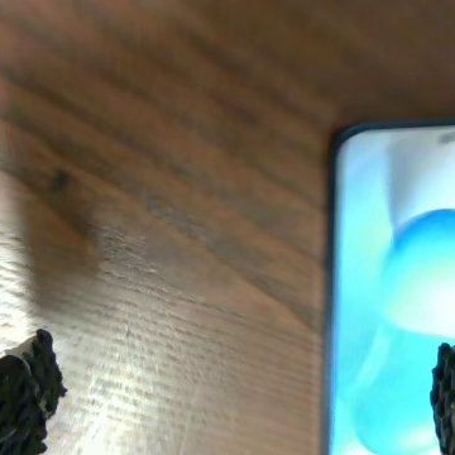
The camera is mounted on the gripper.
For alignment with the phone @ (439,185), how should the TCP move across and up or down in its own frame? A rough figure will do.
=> Right: 6 centimeters and up: 3 centimeters.
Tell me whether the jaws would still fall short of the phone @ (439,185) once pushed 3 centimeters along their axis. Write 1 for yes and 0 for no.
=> 1
